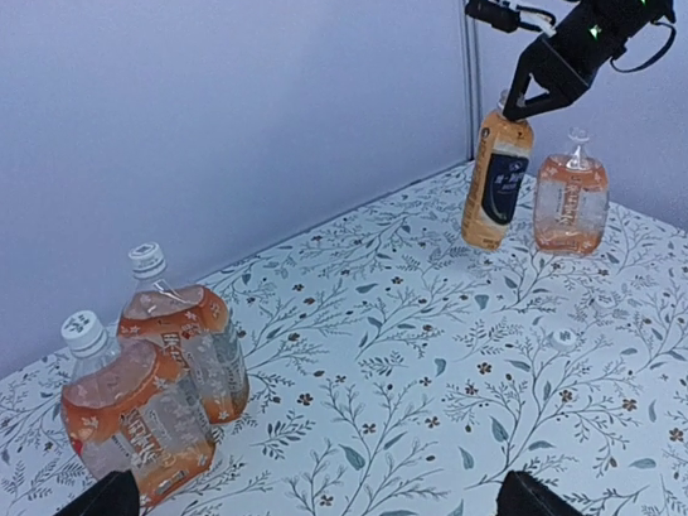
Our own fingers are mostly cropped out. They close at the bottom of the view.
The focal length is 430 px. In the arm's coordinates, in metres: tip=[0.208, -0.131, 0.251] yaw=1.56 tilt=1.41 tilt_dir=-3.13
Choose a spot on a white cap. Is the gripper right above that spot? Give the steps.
White cap: pixel (86, 338)
Where the gripper would land: below the picture
Gap right in the picture ≈ -0.170 m
Gap up in the picture ≈ 0.149 m
Picture right, in the arm's axes = (cos(yaw), sin(yaw)) = (cos(1.56), sin(1.56)) = (0.011, 1.000)
Picture up, in the arm's axes = (-sin(yaw), cos(yaw)) = (-1.000, 0.011)
Move = gap right × picture right + gap up × picture up = -0.170 × (0.011, 1.000) + 0.149 × (-1.000, 0.011) = (-0.151, -0.168) m
Target = tip + move = (0.208, -0.131) + (-0.151, -0.168) = (0.057, -0.299) m
Distance to move = √((-0.151)² + (-0.168)²) = 0.226 m
Lined up (within 0.02 m)? 0.226 ≥ 0.02, so no
